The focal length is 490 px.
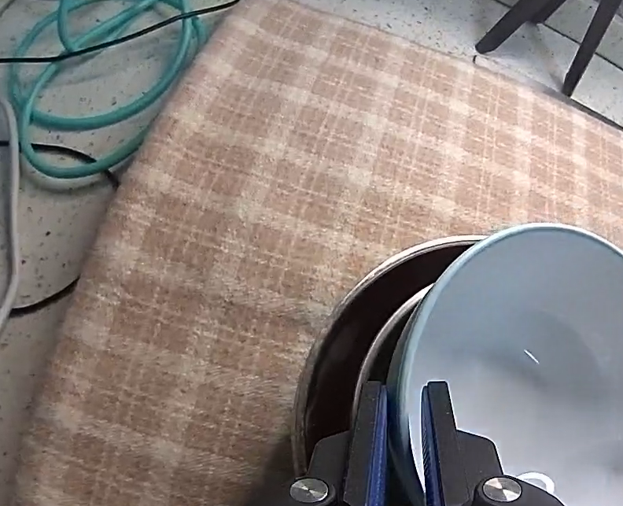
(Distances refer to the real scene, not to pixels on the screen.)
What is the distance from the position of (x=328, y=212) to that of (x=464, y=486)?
0.18 meters

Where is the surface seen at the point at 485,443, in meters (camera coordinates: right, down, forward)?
(0.034, 0.039, 0.088)

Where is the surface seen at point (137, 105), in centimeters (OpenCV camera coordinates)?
(-11.1, -9.0, 28.0)

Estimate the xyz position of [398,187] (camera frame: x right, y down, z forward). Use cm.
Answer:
(4.6, -3.5, 25.5)

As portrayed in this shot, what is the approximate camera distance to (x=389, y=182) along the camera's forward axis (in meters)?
0.26

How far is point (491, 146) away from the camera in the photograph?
0.920ft

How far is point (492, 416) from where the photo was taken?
0.14m

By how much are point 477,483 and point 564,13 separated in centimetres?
45.6

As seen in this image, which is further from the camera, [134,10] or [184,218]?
[134,10]

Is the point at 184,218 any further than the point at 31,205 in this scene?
No

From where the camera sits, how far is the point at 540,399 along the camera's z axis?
0.14 meters

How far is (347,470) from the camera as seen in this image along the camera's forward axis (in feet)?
0.27

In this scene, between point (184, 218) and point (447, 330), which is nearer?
point (447, 330)

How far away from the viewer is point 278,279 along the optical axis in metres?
0.23

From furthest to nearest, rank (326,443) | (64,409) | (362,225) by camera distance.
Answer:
(362,225) → (64,409) → (326,443)

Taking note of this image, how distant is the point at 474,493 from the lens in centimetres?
7.2

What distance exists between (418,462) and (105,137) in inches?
10.14

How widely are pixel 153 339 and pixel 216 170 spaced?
0.09 m

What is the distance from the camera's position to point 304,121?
0.860ft

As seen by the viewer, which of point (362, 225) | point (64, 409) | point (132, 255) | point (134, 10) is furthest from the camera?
point (134, 10)

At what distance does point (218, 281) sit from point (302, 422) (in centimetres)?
9.9

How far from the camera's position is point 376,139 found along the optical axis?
0.870 feet
